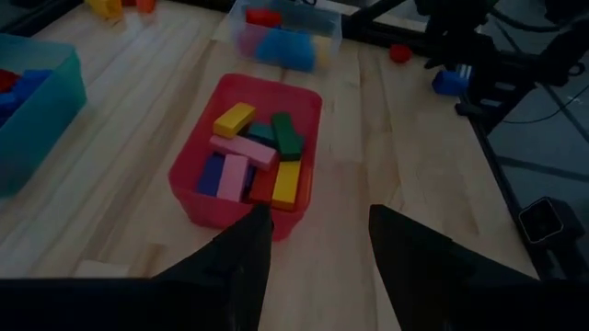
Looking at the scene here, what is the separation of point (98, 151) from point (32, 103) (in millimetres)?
74

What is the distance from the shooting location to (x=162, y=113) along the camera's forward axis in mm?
398

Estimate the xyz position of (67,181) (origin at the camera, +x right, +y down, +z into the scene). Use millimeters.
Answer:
(-240, 14, 310)

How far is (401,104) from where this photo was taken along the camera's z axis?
0.511 m

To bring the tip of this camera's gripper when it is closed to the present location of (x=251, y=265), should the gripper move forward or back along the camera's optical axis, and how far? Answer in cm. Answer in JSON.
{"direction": "back", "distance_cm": 3.5}

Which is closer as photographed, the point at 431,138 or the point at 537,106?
the point at 431,138

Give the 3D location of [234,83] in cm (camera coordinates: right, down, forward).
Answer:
(-7.8, -10.7, 37.3)

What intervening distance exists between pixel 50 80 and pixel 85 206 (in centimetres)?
14.0

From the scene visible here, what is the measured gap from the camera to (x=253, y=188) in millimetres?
327

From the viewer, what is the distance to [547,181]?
1802 mm

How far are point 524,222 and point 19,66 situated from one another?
0.648 meters

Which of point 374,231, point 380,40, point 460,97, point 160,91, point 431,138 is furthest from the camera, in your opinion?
point 380,40

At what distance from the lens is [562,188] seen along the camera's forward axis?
1.788 meters

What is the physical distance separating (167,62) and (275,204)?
317 millimetres

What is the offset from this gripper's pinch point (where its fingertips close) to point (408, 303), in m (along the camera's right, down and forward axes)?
(0.019, 0.017, -0.031)

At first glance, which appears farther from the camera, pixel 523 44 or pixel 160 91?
pixel 523 44

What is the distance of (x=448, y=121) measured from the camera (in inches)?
19.71

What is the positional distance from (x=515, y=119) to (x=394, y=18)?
2.003 meters

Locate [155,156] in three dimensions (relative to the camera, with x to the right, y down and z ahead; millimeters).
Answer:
(-167, -14, 350)

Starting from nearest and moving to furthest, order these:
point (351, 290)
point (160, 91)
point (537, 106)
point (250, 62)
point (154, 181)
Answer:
point (351, 290)
point (154, 181)
point (160, 91)
point (250, 62)
point (537, 106)

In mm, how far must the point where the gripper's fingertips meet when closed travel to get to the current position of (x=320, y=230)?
222

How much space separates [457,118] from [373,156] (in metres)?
0.212

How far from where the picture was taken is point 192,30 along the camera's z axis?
0.545 meters

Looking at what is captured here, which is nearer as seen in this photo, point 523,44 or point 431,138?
point 431,138

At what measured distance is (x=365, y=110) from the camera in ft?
1.573

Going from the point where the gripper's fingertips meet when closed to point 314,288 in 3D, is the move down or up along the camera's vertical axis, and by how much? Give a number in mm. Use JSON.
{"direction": "down", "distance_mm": 95}

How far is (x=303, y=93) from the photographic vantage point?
37.5 centimetres
